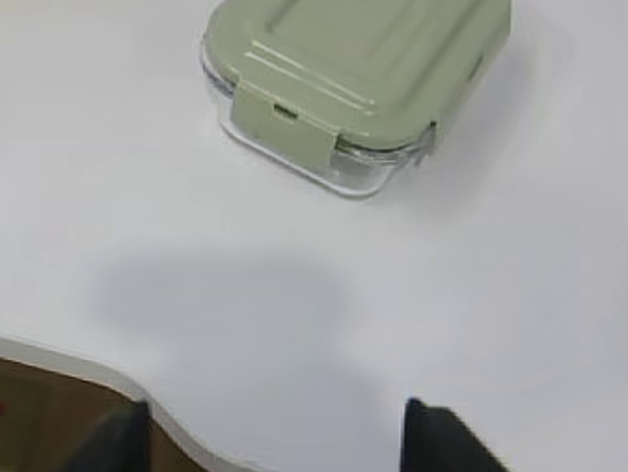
* **viewer distance to the lunch box at [358, 36] (meters):** 0.389
* **the lunch box at [358, 36]–point [593, 73] distance (meters):** 0.165
* **point [576, 249] distance from viewpoint (meters):** 0.421
* **depth reading for point [138, 77] (meters):** 0.437
* **estimated depth of point [369, 172] (meters):** 0.380
* **sensor-to-point [593, 73] distance (meters):** 0.493
* **line length point [423, 226] to point [138, 77] (meters):** 0.153
